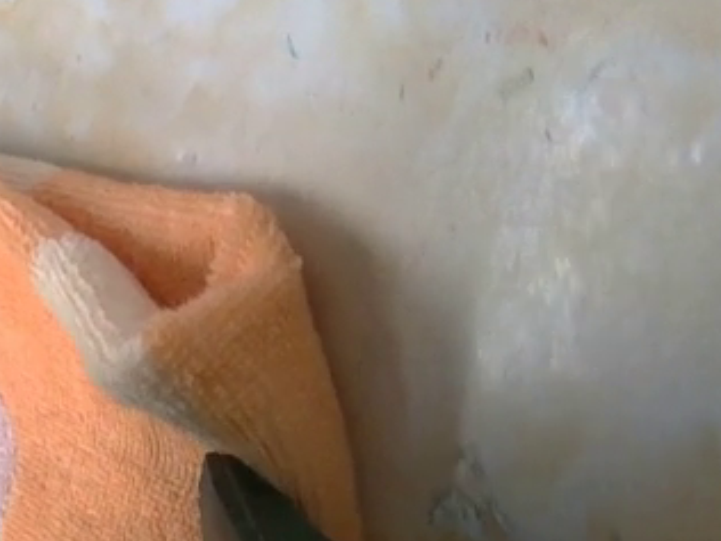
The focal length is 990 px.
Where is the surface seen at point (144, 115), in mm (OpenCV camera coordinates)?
(-36, -26, 163)

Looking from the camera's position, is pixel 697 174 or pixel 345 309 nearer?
pixel 697 174

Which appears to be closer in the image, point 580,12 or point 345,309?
point 580,12

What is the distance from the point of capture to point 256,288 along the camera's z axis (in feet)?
0.432

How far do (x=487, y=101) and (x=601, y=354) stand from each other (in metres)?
0.031

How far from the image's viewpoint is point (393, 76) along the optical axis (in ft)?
0.418

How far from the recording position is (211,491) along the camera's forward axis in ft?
0.423

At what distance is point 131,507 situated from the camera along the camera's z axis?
0.158 metres

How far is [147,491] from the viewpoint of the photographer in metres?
0.156

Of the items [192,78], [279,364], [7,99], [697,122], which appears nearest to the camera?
[697,122]

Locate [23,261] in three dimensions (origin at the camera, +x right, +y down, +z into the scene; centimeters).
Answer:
(-5.9, -0.2, 16.6)

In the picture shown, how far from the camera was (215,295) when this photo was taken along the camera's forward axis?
132mm

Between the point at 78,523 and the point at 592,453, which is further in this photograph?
the point at 78,523

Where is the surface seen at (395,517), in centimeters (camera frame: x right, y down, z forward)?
(0.4, 3.2, 13.2)

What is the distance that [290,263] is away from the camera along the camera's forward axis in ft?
0.443

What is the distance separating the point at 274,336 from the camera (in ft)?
0.431

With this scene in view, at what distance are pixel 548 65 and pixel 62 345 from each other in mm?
95

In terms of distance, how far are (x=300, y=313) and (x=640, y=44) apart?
5.2 centimetres

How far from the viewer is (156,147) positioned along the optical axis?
0.529ft

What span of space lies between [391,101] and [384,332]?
29 mm

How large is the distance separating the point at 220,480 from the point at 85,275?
0.040m

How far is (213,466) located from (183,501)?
2.1 centimetres

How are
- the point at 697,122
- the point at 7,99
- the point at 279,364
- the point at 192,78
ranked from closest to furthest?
the point at 697,122
the point at 279,364
the point at 192,78
the point at 7,99
